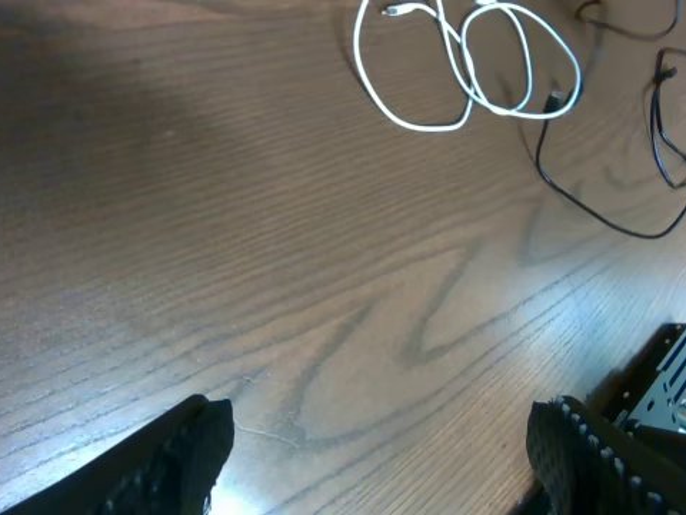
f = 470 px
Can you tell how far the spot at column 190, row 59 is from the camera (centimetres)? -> 24.4 centimetres
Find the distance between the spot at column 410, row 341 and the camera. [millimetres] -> 306 millimetres
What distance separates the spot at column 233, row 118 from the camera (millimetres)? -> 254 millimetres
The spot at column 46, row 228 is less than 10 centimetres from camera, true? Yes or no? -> No
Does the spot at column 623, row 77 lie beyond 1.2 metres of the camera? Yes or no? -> No
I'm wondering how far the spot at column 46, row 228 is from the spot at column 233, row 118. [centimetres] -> 10.3 centimetres
